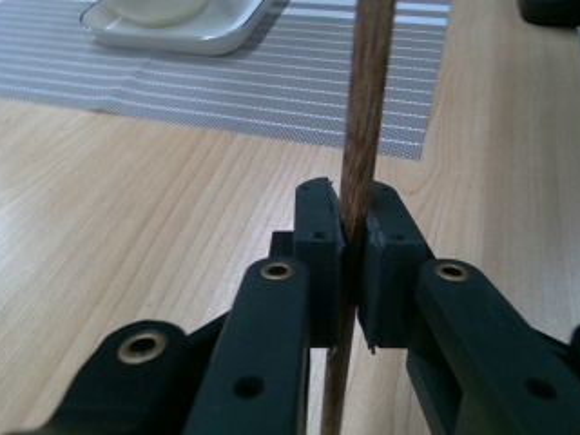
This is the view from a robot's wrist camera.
(1) Could you estimate how far the spot at pixel (207, 60) is from the camera, in inches?
Solution: approx. 12 inches
(2) Could you estimate how far the spot at pixel (535, 240) is from the camera, in inches?
Solution: approx. 7 inches
(3) Could you estimate how far the spot at pixel (339, 267) is from the camera, in inches?
Solution: approx. 3 inches
